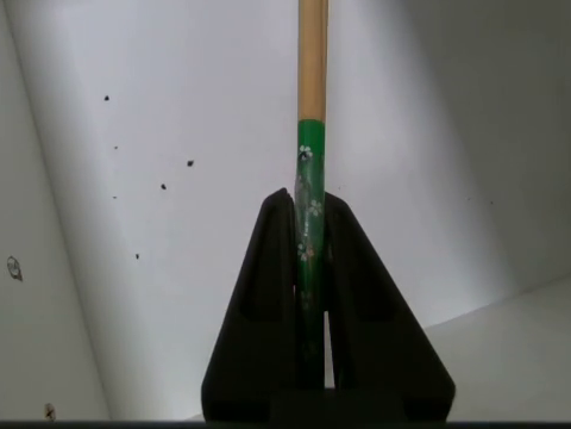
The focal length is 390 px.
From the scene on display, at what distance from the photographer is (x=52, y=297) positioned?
0.613 ft

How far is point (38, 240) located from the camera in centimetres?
19.1

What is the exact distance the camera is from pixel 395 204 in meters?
0.235

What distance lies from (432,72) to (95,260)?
236 mm

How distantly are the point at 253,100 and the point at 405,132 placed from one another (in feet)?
0.315

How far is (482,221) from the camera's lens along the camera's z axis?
0.237 meters

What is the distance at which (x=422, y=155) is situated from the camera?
24.1cm

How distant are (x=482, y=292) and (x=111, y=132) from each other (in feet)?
0.789

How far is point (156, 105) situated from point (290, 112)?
82 millimetres

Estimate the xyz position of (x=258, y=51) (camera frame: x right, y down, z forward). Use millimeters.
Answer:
(-17, -102, 242)

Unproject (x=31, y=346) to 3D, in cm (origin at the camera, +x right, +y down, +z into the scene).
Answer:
(-10.8, 5.6, 15.9)

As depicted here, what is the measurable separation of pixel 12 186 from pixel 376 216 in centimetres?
19.4

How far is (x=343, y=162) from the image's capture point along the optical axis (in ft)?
0.777

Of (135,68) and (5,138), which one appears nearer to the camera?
(5,138)

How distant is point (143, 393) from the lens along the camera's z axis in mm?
210

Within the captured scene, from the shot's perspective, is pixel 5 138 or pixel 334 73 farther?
pixel 334 73

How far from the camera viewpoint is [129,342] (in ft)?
0.697

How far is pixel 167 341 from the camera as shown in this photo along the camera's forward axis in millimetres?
214

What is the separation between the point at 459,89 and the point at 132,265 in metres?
0.229

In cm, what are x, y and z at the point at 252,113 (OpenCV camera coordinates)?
(-2.1, -6.2, 23.7)
